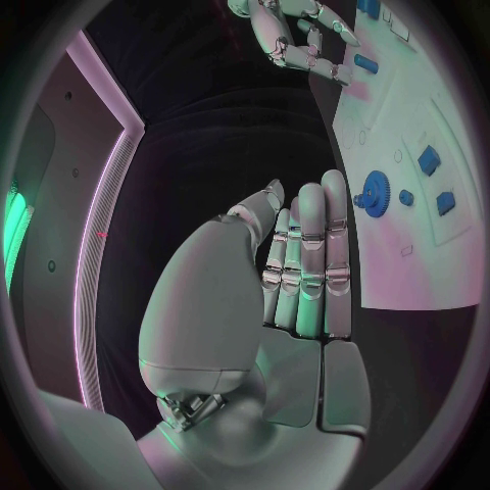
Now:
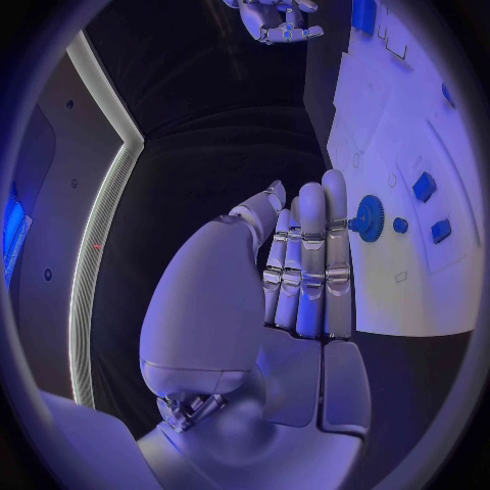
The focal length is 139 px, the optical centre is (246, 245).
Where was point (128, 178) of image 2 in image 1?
[129, 164]
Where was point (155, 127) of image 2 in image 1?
[156, 111]
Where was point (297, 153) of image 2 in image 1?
[302, 134]
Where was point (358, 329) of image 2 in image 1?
[364, 305]
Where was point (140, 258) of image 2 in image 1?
[144, 242]
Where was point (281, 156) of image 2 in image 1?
[285, 137]
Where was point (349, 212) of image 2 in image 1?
[355, 189]
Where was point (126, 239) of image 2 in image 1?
[129, 224]
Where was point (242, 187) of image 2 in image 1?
[246, 167]
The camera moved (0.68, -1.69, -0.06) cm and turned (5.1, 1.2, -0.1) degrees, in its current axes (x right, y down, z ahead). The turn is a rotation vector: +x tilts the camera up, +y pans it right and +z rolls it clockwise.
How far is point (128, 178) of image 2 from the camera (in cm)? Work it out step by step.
Same point in image 1: (129, 164)
Lens distortion: too large to triangulate
Estimated depth ≈ 101.5 cm
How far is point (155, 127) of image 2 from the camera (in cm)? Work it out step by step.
Same point in image 1: (156, 111)
Lens distortion: too large to triangulate
Estimated depth ≈ 112.3 cm
